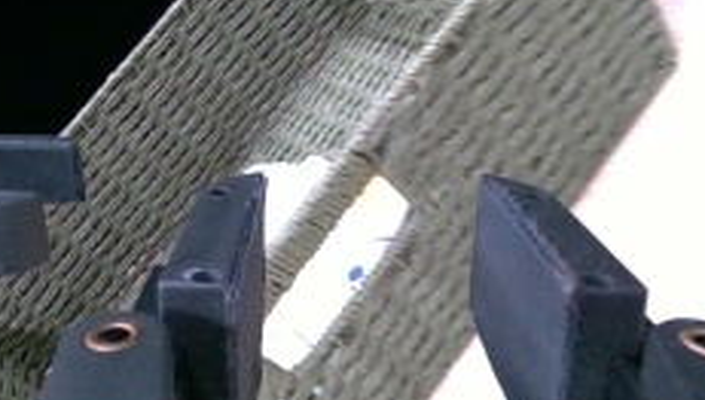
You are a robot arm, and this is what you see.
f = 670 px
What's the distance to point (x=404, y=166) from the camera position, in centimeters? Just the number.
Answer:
25.7
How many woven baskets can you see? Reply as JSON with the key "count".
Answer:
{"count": 1}
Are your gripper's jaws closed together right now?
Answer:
No, the two jaws are apart with a wide gap between them.
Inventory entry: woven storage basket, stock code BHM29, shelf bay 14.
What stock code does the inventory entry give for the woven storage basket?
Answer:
The stock code for the woven storage basket is BHM29.
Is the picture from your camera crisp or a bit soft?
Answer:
The picture is a bit soft, with fine details blurred.
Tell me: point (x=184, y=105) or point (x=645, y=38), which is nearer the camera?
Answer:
point (x=645, y=38)
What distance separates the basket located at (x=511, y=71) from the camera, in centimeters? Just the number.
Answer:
27.3
